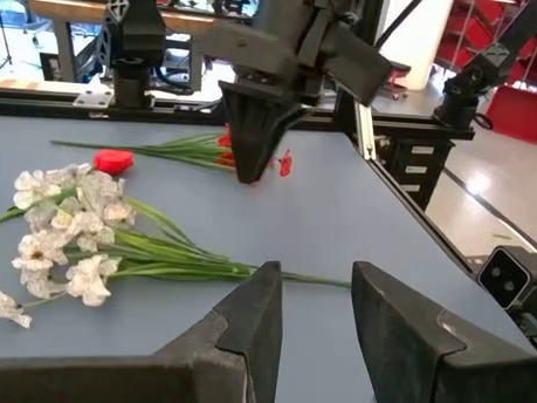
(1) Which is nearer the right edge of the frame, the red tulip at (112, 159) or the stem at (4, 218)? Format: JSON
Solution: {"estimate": "the red tulip"}
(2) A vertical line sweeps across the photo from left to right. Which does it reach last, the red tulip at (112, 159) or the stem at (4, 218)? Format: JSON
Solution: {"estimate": "the red tulip"}
